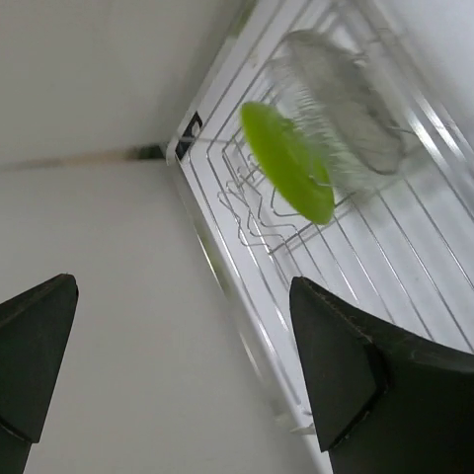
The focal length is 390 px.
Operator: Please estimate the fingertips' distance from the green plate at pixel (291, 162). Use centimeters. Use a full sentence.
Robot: The straight-line distance between the gripper tips and the green plate is 23.9 cm.
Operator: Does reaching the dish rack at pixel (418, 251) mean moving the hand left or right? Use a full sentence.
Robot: To bring the tool in line with the dish rack, nudge it right.
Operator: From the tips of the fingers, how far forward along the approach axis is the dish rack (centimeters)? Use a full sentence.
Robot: The forward distance from the fingertips along the gripper's axis to the dish rack is 15.6 cm.
